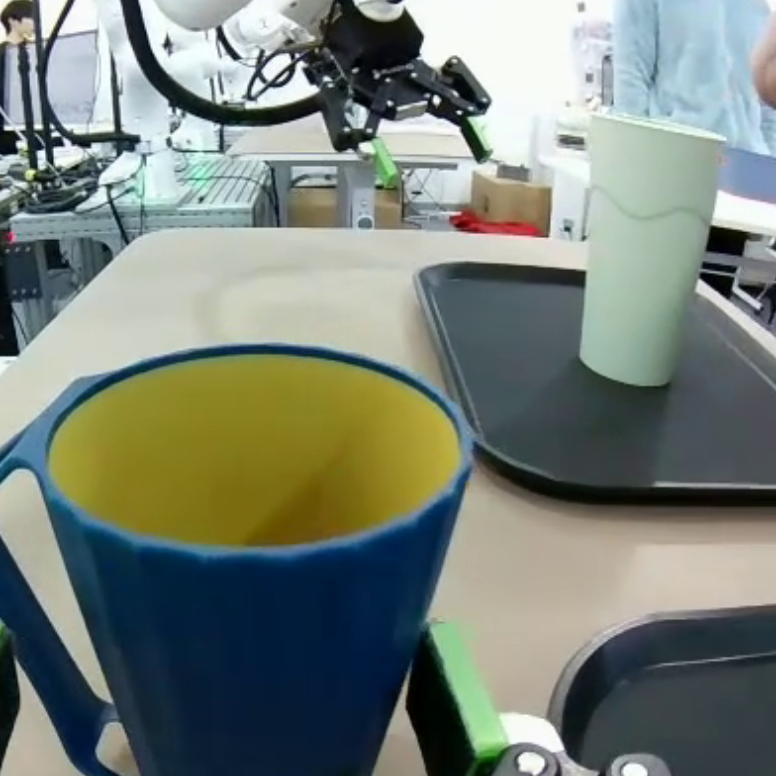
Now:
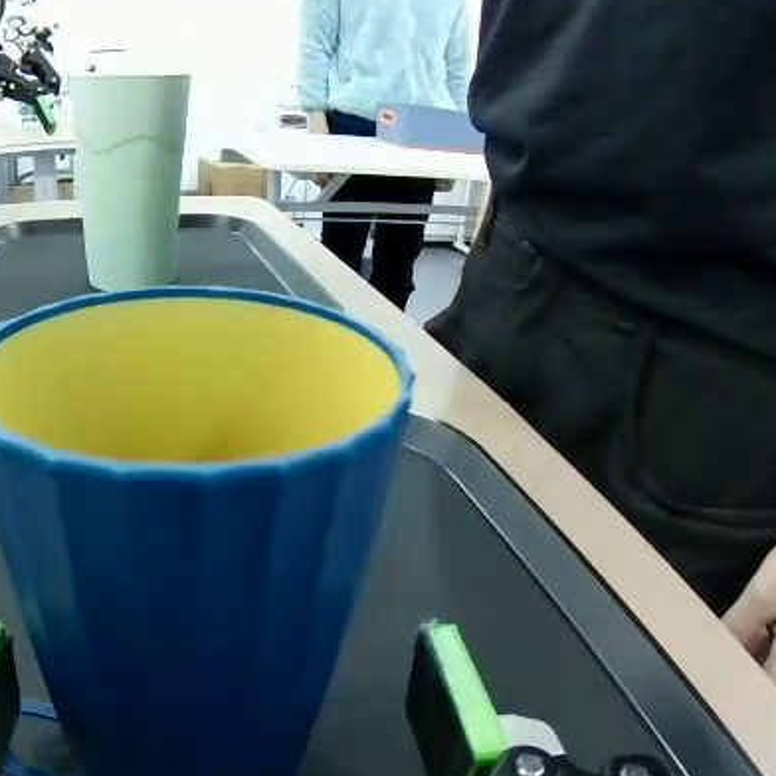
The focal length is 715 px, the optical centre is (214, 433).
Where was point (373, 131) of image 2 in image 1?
hidden
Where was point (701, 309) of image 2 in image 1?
out of view
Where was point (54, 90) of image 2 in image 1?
[485, 110]
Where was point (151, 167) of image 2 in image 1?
[691, 244]
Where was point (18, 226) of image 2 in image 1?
[447, 267]
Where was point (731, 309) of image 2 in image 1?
out of view
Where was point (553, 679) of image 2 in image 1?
out of view
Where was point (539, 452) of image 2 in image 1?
out of view
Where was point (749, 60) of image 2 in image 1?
out of view
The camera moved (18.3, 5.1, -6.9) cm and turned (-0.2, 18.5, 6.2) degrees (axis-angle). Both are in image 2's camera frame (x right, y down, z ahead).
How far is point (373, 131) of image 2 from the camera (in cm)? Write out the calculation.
Match in image 1: hidden, so can't triangulate
Depth ≈ 175.9 cm
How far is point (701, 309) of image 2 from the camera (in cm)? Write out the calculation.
Match in image 1: out of view, so can't triangulate
Depth ≈ 29.1 cm
